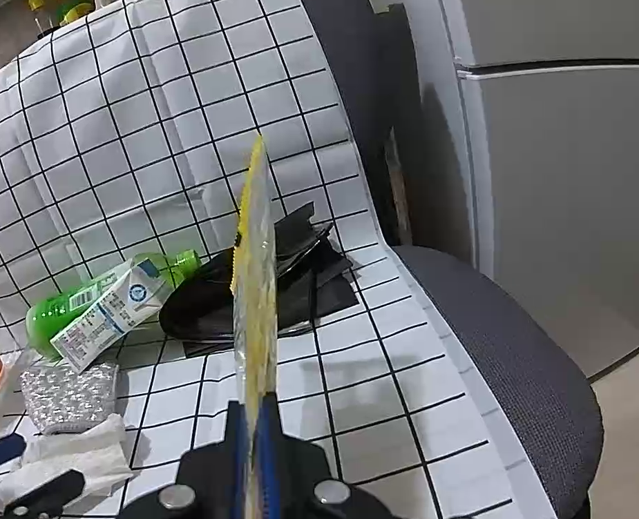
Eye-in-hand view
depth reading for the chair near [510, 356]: 26.1 centimeters
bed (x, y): No bed visible
